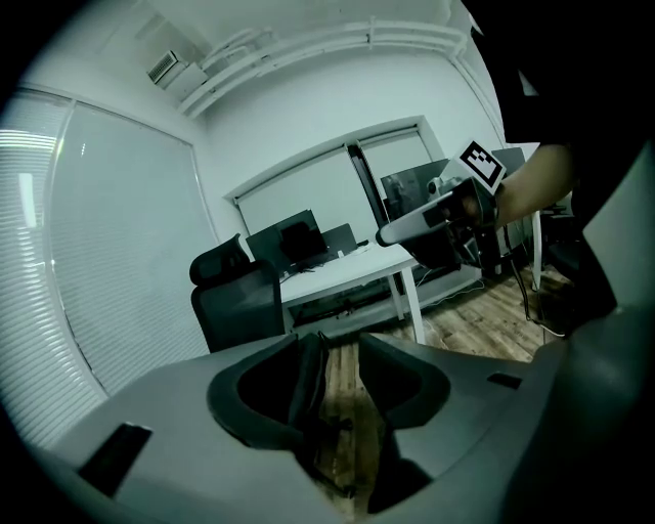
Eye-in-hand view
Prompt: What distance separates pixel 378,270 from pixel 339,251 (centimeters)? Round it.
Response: about 69 centimeters

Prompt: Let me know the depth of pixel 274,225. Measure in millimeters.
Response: about 1266 millimeters

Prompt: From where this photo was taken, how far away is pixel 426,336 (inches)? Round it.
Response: about 44 inches

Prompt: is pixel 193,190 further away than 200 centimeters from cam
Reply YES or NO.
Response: NO

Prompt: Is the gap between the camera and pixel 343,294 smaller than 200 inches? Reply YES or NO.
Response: YES

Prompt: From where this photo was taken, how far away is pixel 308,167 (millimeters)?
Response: about 1551 millimeters

